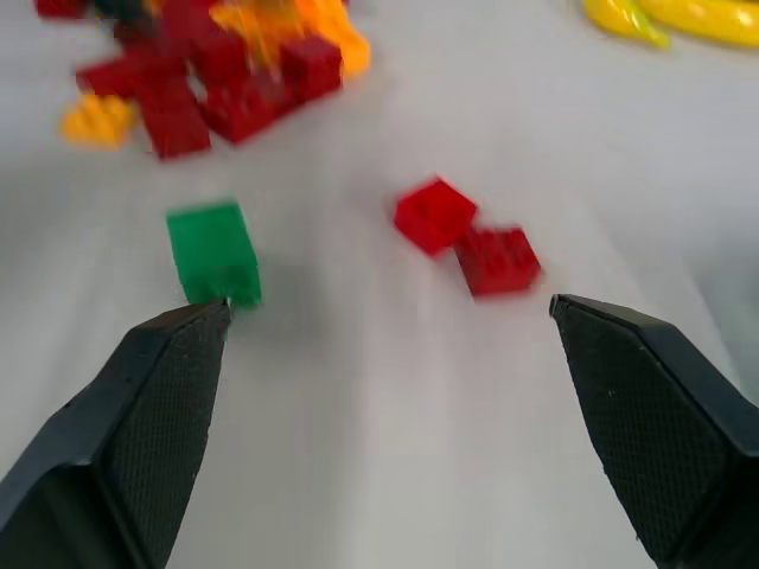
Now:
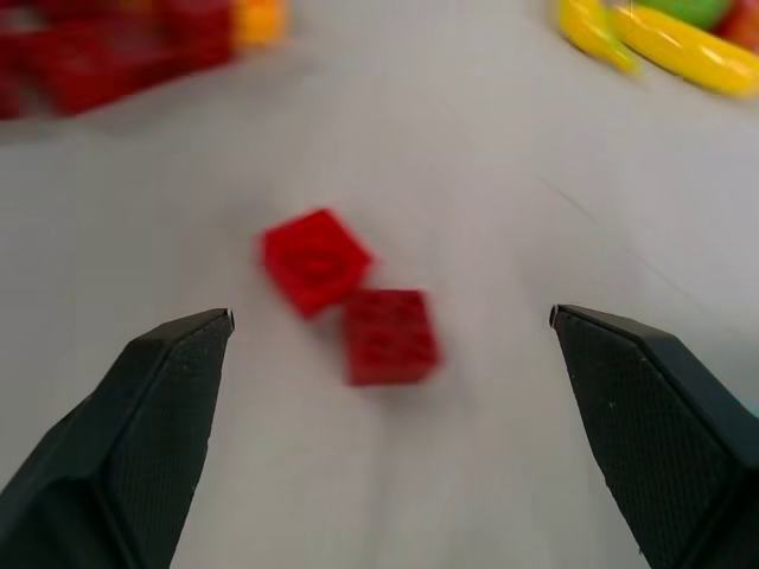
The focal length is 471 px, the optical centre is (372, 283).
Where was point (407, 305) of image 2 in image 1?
[512, 234]
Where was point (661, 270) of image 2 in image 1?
[719, 197]
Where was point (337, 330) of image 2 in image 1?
[459, 263]
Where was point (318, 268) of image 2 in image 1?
[440, 216]
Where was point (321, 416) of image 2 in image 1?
[462, 318]
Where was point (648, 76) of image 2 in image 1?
[683, 45]
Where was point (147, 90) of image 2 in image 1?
[283, 120]
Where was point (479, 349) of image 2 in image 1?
[571, 266]
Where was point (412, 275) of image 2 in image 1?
[507, 221]
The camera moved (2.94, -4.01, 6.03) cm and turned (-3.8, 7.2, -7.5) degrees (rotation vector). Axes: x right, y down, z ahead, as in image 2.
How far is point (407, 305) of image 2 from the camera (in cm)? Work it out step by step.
Same point in image 1: (512, 234)
Lens distortion: small
Without the rotation = (512, 234) rotated by (3.8, -7.2, 7.5) degrees = (458, 219)
Shift in y = 219 - 305 = -86 px
Pixels from centre = 219 - 283 = -64 px
Depth = (focal length * move down - pixels from centre * move ahead) / shift = (471 * (-4.01) - (-64) * 6.03) / (-86) = (-1888.71 - (-385.92)) / (-86) = -1502.79 / (-86) = 17.5 cm
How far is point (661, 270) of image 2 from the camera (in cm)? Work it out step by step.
Same point in image 1: (719, 197)
Lens distortion: small
Without the rotation = (719, 197) rotated by (3.8, -7.2, 7.5) degrees = (648, 212)
Shift in y = 212 - 270 = -58 px
Pixels from centre = 212 - 283 = -71 px
Depth = (focal length * move down - pixels from centre * move ahead) / shift = (471 * (-4.01) - (-71) * 6.03) / (-58) = (-1888.71 - (-428.13)) / (-58) = -1460.58 / (-58) = 25.2 cm
